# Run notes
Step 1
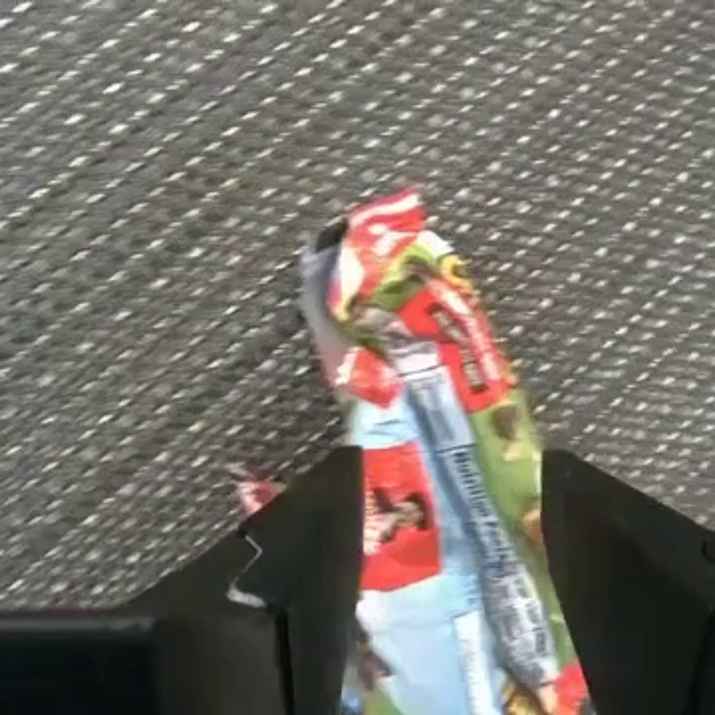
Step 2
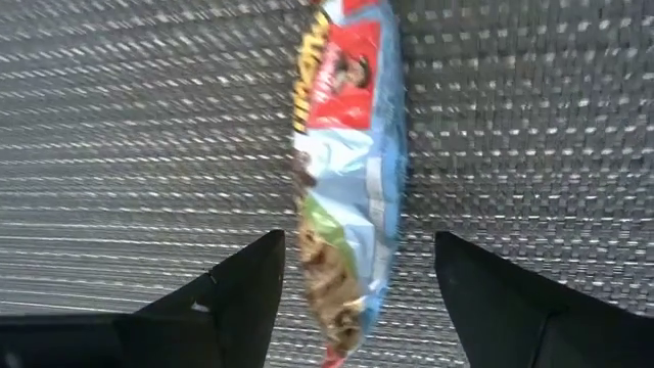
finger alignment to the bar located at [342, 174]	0.006 m to the left, 0.025 m up
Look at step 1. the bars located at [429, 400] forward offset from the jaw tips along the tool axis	0.032 m
